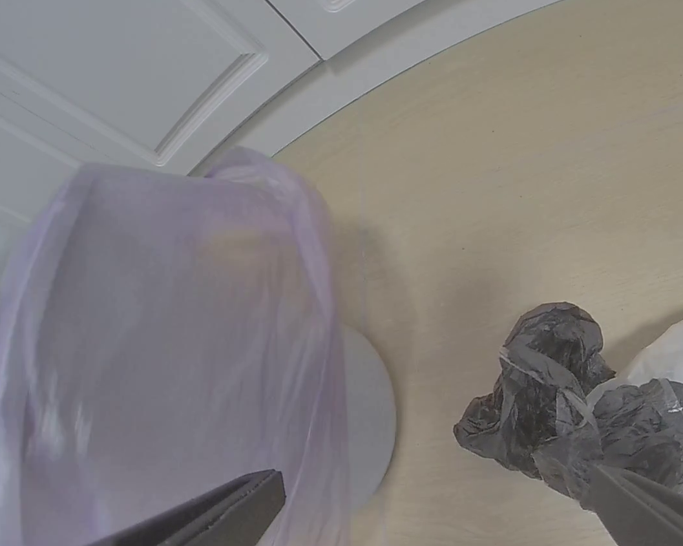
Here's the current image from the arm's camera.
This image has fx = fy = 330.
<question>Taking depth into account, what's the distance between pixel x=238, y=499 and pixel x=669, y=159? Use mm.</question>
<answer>distance from pixel x=238, y=499 to pixel x=669, y=159 is roughly 330 mm</answer>
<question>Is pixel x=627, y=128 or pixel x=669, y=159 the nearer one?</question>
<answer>Between pixel x=627, y=128 and pixel x=669, y=159, the lens is nearest to pixel x=669, y=159.</answer>
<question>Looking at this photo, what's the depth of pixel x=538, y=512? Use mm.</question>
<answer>From where the picture was taken, pixel x=538, y=512 is about 156 mm away.</answer>
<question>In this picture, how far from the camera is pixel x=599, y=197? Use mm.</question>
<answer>Seen from the camera, pixel x=599, y=197 lies at a depth of 207 mm.</answer>
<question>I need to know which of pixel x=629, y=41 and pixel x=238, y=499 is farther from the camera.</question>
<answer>For pixel x=629, y=41 versus pixel x=238, y=499, the deeper object is pixel x=629, y=41.</answer>
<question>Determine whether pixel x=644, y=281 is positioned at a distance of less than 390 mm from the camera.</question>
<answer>Yes</answer>
